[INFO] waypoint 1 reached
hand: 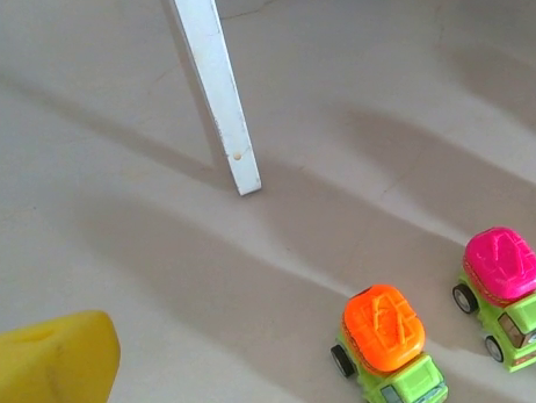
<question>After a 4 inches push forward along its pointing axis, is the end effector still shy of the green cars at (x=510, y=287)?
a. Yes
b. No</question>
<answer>b</answer>
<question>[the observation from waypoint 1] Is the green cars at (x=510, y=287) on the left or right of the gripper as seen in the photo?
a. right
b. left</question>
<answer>a</answer>
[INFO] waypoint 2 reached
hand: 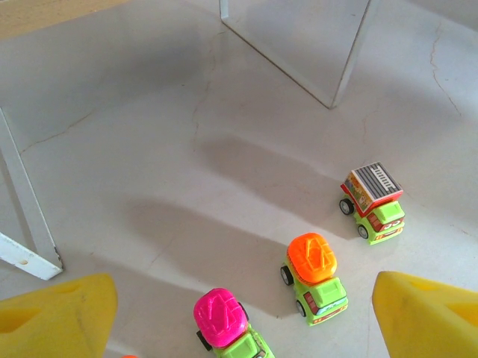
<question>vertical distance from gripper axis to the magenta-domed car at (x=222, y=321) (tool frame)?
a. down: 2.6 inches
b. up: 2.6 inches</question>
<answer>a</answer>
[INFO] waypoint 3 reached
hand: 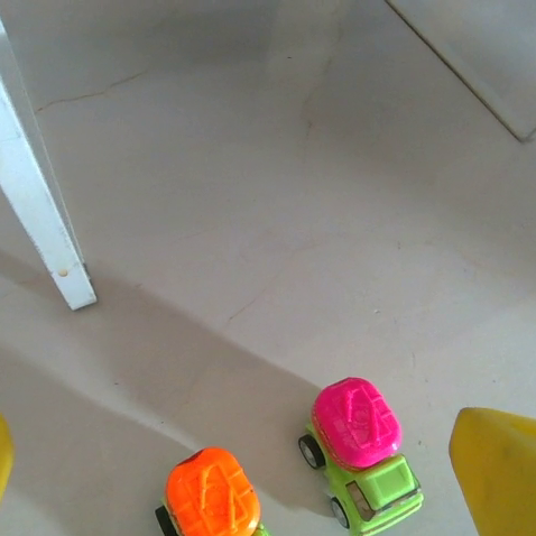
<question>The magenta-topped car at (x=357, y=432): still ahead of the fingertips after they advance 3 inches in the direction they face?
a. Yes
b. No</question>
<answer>b</answer>
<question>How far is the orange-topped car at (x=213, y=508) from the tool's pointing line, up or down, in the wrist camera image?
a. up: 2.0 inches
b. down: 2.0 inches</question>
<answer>b</answer>
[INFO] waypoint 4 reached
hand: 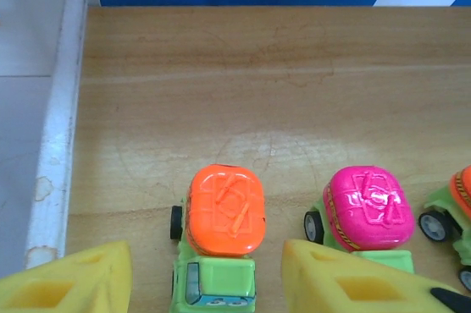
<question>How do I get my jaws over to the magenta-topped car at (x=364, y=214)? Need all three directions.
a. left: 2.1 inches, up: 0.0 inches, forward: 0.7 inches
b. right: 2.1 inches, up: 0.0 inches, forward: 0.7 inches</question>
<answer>b</answer>
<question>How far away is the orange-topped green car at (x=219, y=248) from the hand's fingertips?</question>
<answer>0.4 inches</answer>
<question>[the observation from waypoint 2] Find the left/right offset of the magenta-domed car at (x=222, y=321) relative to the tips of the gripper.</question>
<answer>Left: 0.4 inches</answer>
